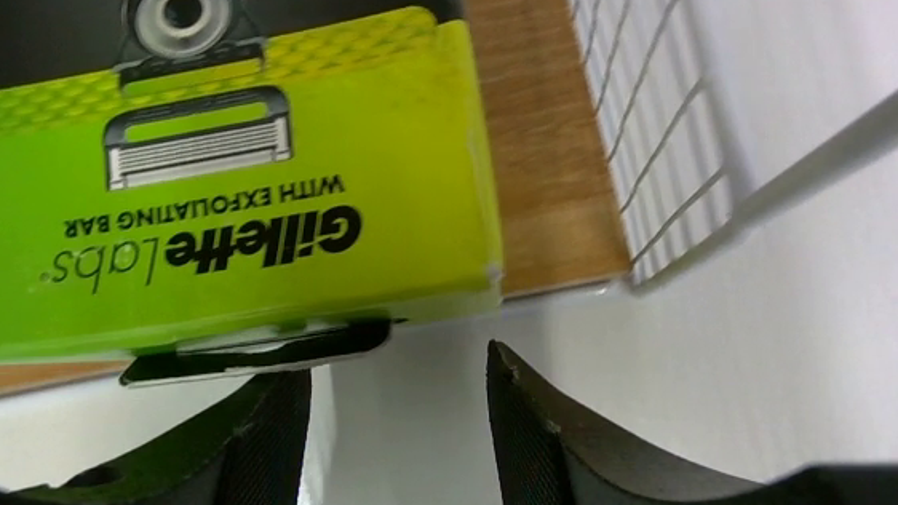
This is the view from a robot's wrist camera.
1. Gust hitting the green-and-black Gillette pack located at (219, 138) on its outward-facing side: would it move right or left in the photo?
right
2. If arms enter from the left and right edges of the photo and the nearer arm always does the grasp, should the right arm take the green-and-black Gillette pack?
no
